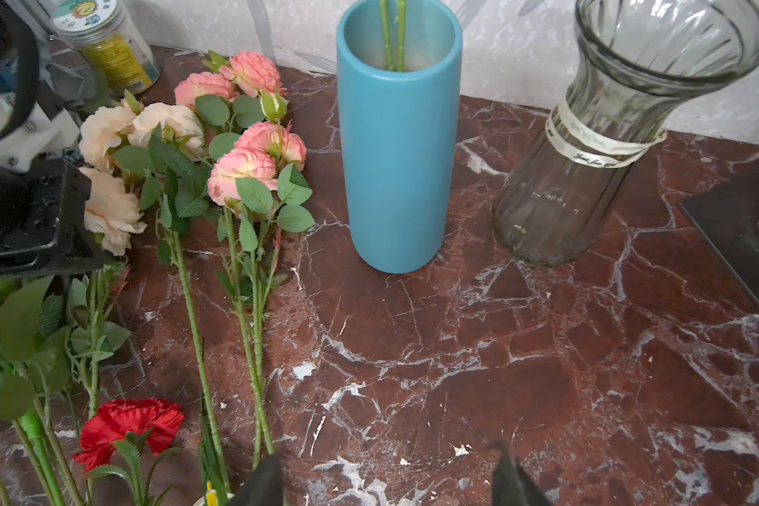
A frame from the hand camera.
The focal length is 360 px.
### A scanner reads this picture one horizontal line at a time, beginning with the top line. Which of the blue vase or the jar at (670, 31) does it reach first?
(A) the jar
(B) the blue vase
A

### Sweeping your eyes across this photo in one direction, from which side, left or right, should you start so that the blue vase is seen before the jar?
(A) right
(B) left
B

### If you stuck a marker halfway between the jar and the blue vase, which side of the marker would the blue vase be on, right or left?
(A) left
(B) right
A

